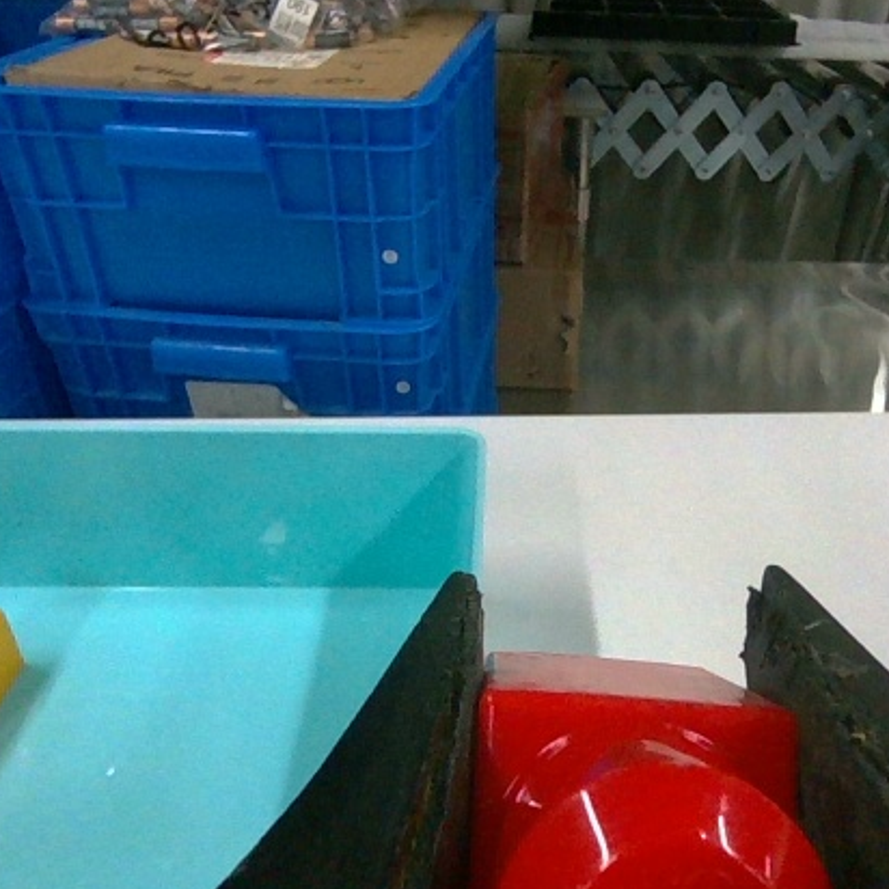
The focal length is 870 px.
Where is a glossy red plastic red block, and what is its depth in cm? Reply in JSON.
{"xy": [633, 784], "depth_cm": 7.1}
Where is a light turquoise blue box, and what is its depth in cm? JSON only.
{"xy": [210, 590], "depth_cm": 45.9}
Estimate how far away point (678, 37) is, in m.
1.500
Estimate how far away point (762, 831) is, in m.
0.070
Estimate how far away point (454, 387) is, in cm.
75.5
